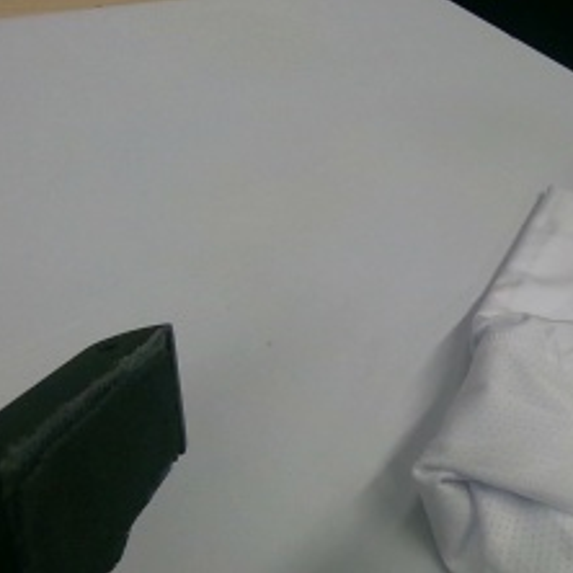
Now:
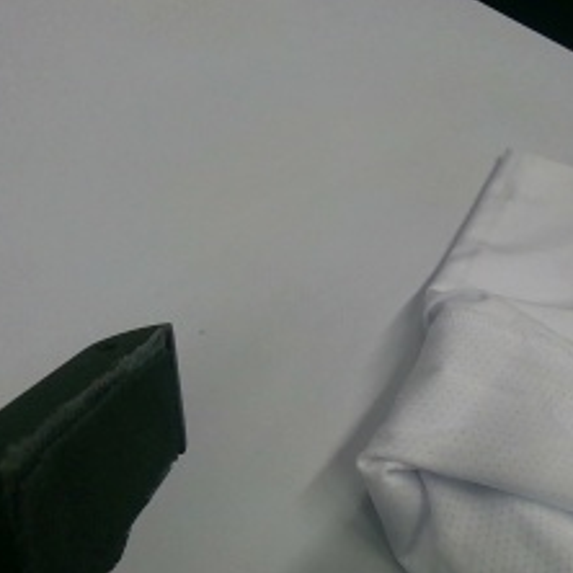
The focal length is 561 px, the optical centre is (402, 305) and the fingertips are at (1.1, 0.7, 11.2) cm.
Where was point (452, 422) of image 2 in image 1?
[499, 435]
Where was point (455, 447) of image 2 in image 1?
[502, 460]
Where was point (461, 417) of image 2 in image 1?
[507, 431]
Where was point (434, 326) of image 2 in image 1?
[480, 348]
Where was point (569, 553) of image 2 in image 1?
out of view
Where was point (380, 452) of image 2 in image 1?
[434, 462]
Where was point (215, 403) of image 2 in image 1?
[278, 409]
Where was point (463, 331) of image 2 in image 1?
[506, 353]
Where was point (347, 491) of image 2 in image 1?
[400, 497]
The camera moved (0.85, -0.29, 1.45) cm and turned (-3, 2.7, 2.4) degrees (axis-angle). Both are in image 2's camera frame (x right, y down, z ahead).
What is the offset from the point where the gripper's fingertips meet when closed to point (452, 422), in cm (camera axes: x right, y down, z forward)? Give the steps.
Match in image 1: (499, 435)
Lens distortion: small
With the camera's turn undone = (499, 435) rotated by (3, -2.7, -2.4) degrees = (476, 400)
Parallax in x = 476 - 452 = 24 px
Pixels from centre = 476 - 402 = 74 px
Depth = (focal length * move right - pixels from centre * move ahead) / parallax = (561 * 0.85 - 74 * 1.45) / 24 = (476.85 - 107.3) / 24 = 369.55 / 24 = 15.4 cm
Right of the camera = (x - centre x) * depth / focal length = (452 - 402) * 15.4 / 561 = 1.4 cm
Down from the camera = (y - centre y) * depth / focal length = (422 - 305) * 15.4 / 561 = 3.2 cm
From the fingertips = (right, down, depth) - fingertips = (1.4, 3.2, 15.4) - (1.1, 0.7, 11.2) = (0.3, 2.5, 4.2) cm
Is that point where the fingertips would close? no
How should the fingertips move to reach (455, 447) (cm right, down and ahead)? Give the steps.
Match in image 1: (502, 460)
Lens distortion: small
With the camera's turn undone = (502, 460) rotated by (3, -2.7, -2.4) degrees = (479, 424)
Parallax in x = 479 - 455 = 24 px
Pixels from centre = 479 - 402 = 77 px
Depth = (focal length * move right - pixels from centre * move ahead) / parallax = (561 * 0.85 - 77 * 1.45) / 24 = (476.85 - 111.65) / 24 = 365.2 / 24 = 15.2 cm
Right of the camera = (x - centre x) * depth / focal length = (455 - 402) * 15.2 / 561 = 1.4 cm
Down from the camera = (y - centre y) * depth / focal length = (447 - 305) * 15.2 / 561 = 3.8 cm
From the fingertips = (right, down, depth) - fingertips = (1.4, 3.8, 15.2) - (1.1, 0.7, 11.2) = (0.3, 3.1, 4.0) cm
Is that point where the fingertips would close? no
